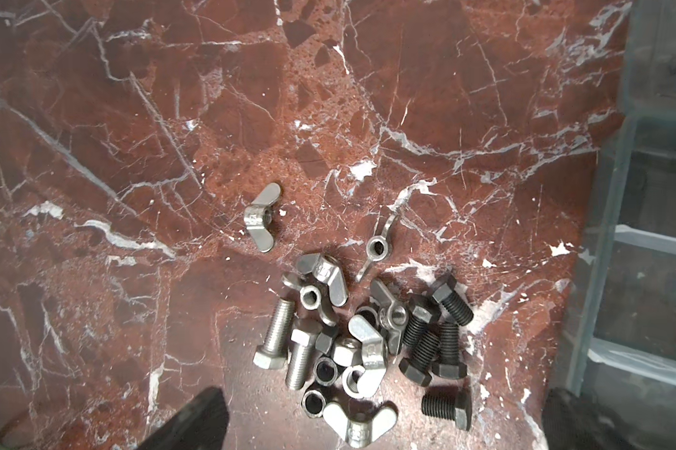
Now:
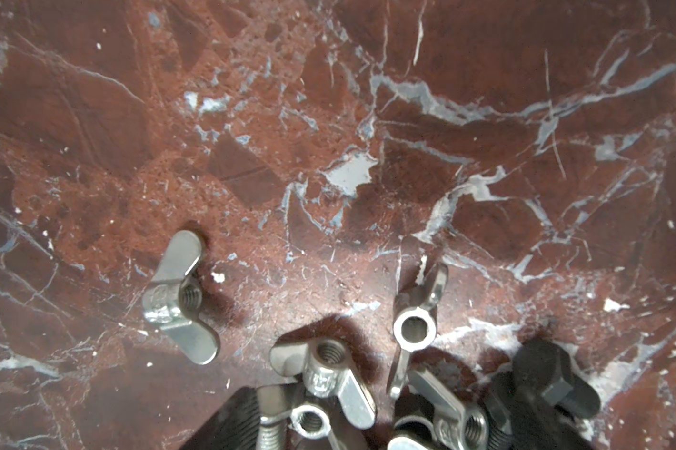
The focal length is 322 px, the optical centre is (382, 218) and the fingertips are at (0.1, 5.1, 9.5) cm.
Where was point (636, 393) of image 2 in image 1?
[500, 324]
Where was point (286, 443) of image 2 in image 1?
[294, 308]
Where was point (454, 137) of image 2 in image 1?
[414, 160]
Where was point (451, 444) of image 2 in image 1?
[384, 323]
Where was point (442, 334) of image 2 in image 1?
[394, 266]
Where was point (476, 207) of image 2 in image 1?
[421, 196]
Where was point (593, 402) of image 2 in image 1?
[466, 310]
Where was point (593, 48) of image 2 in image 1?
[481, 130]
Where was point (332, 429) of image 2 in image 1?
[321, 304]
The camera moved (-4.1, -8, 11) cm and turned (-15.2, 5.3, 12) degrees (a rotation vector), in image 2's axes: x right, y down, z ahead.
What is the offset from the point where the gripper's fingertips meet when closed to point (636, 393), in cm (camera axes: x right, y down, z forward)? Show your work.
Match in image 1: (500, 324)
Lens distortion: small
With the camera's turn undone = (500, 324) rotated by (15.2, -5.3, -12) degrees = (473, 212)
Shift in y = 212 − 393 = -181 px
Pixels from centre = 212 − 218 = -6 px
Depth = (focal length × move down − pixels from centre × move ahead) ÷ shift = (322 × (-8) − (-6) × 11) ÷ (-181) = (-2576 − (-66)) ÷ (-181) = -2510 ÷ (-181) = 13.9 cm
Right of the camera ≈ 11.0 cm
Down from the camera ≈ 7.1 cm
Offset = (right, down, depth) − fingertips = (11.0, 7.1, 13.9) − (0.1, 5.1, 9.5) = (10.9, 2.0, 4.4) cm
Would the fingertips close on that exact spot? no
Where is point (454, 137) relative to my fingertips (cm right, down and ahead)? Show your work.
Match in image 1: (414, 160)
Lens distortion: small
With the camera's turn undone = (414, 160) rotated by (15.2, -5.3, -12) degrees = (362, 63)
Shift in x = 362 − 454 = -92 px
Pixels from centre = 362 − 382 = -20 px
Depth = (focal length × move right − pixels from centre × move ahead) ÷ shift = (322 × (-4.1) − (-20) × 11) ÷ (-92) = (-1320.2 − (-220)) ÷ (-92) = -1100.2 ÷ (-92) = 12.0 cm
Right of the camera ≈ 2.7 cm
Down from the camera ≈ -2.8 cm
Offset = (right, down, depth) − fingertips = (2.7, -2.8, 12.0) − (0.1, 5.1, 9.5) = (2.6, -7.9, 2.5) cm
Would the fingertips close on that exact spot? no
